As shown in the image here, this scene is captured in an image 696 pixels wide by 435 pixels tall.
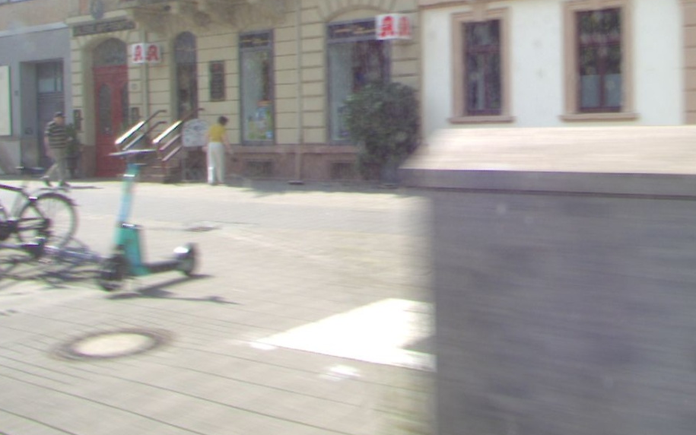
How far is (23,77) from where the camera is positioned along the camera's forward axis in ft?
86.7

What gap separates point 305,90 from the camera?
1797 centimetres

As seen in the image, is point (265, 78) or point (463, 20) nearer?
point (463, 20)

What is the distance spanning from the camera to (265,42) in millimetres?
19023

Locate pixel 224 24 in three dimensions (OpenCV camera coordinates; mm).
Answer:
(-3118, -4793, 19706)

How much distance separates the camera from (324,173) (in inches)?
705

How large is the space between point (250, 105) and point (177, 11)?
2.86m

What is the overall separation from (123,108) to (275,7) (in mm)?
7266

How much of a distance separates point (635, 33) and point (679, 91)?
1317mm

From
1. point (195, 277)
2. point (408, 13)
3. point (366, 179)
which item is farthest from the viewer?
point (366, 179)

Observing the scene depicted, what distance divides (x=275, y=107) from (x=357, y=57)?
91.9 inches

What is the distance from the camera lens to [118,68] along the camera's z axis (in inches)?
911

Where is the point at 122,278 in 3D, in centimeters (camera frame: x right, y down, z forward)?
(-196, 50, 721)

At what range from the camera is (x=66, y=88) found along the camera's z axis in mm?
24689

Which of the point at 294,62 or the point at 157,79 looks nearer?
the point at 294,62

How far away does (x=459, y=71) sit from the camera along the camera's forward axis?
15329mm

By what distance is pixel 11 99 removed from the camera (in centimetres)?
2678

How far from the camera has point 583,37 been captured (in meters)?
13.6

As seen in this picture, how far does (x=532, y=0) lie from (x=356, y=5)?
440 cm

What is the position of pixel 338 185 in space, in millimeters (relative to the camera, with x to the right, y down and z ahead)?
(-172, -706, 17135)

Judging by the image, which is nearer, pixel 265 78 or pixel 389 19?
pixel 389 19

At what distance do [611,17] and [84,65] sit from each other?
1576 centimetres

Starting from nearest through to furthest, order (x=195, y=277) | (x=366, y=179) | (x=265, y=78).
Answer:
(x=195, y=277) → (x=366, y=179) → (x=265, y=78)
